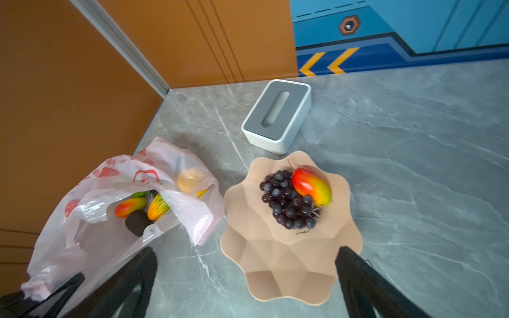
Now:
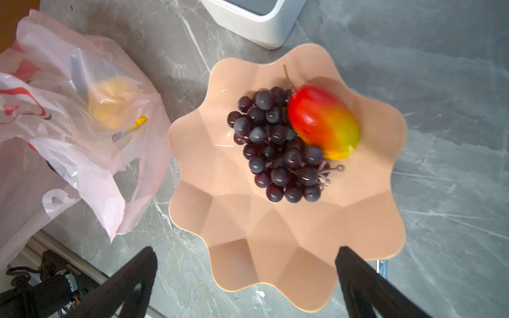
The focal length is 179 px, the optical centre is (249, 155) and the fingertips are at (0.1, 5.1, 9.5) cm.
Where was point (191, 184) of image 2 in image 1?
[233, 228]
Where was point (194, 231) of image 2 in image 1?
[235, 260]
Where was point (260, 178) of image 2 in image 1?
[279, 217]
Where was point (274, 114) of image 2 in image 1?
[285, 182]
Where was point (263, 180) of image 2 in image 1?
[281, 218]
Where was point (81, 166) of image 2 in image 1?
[184, 203]
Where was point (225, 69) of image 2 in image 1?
[258, 162]
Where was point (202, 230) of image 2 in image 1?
[240, 261]
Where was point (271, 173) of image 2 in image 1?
[285, 212]
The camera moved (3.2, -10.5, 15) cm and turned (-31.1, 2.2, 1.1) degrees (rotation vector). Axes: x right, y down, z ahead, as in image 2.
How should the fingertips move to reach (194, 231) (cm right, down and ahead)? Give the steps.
Same point in image 1: (235, 260)
Lens distortion: small
Corrected for the turn = (235, 260) rotated by (31.1, -2.2, -1.1) degrees = (231, 153)
Shift in y = 153 - 231 = -78 px
Pixels from centre = 153 - 155 = -2 px
Depth = (focal length * move down - pixels from centre * move ahead) / shift = (179 * (-10.5) - (-2) * 15) / (-78) = (-1879.5 - (-30)) / (-78) = -1849.5 / (-78) = 23.7 cm
Right of the camera ~ -7.2 cm
Down from the camera ~ 9.4 cm
From the fingertips = (right, down, depth) - fingertips = (-7.2, 9.4, 23.7) - (0.1, 5.1, 9.5) = (-7.3, 4.3, 14.2) cm
Is that point where the fingertips would close? no
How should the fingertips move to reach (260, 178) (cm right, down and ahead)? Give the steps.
Same point in image 1: (279, 217)
Lens distortion: small, but non-square pixels can throw off triangulation
Depth ~ 19.3 cm
Right of the camera ~ 1.2 cm
Down from the camera ~ 2.3 cm
From the fingertips = (right, down, depth) - fingertips = (1.2, 2.3, 19.3) - (0.1, 5.1, 9.5) = (1.1, -2.8, 9.8) cm
Is that point where the fingertips would close? no
